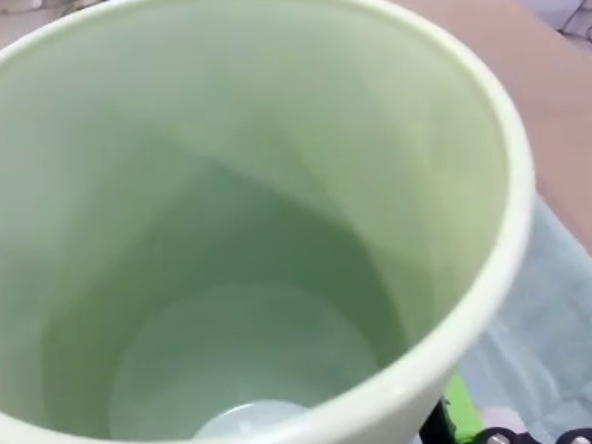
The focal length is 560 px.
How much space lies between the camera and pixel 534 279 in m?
0.229

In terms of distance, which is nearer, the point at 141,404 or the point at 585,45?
the point at 141,404

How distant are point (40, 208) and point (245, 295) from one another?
0.061 meters

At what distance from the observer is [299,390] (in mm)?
169

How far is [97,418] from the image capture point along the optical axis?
4.72 inches

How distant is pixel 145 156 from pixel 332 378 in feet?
0.284

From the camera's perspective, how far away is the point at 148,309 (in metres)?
0.136

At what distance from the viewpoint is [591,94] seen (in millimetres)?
329

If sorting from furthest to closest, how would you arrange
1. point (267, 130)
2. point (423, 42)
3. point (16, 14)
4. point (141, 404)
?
point (16, 14)
point (141, 404)
point (267, 130)
point (423, 42)

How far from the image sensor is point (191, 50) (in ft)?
0.364

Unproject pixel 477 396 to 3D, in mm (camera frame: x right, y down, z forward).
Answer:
(72, 69, 206)

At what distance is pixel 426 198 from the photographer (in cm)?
10.6

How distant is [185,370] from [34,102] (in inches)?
3.42

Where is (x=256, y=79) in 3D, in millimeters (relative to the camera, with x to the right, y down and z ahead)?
(-8, -30, 115)

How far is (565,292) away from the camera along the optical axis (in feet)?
0.714

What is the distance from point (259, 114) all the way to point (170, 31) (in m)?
0.026

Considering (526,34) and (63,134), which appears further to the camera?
(526,34)
